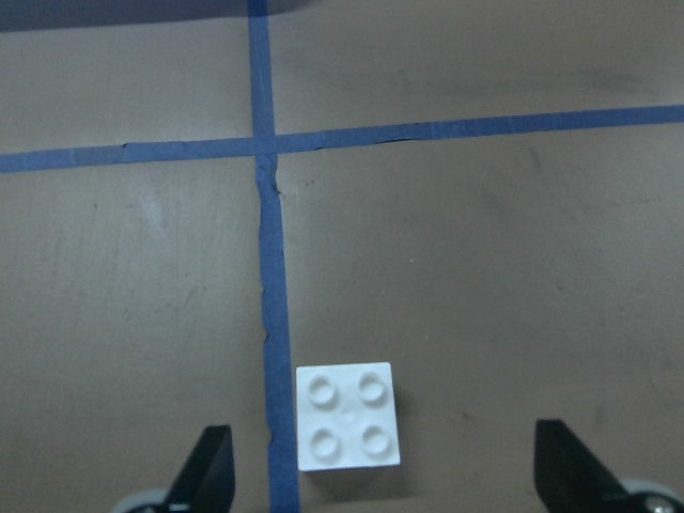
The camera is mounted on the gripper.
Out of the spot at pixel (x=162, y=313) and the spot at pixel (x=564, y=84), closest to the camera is the spot at pixel (x=162, y=313).
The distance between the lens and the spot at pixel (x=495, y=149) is 22 cm.
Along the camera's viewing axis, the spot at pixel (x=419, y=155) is 22 cm out.
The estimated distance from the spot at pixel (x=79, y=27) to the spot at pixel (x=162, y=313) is 16 cm.
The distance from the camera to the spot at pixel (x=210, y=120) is 23 cm.
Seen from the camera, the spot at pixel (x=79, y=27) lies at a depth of 25 cm.
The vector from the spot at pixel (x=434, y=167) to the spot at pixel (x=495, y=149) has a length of 3 cm.
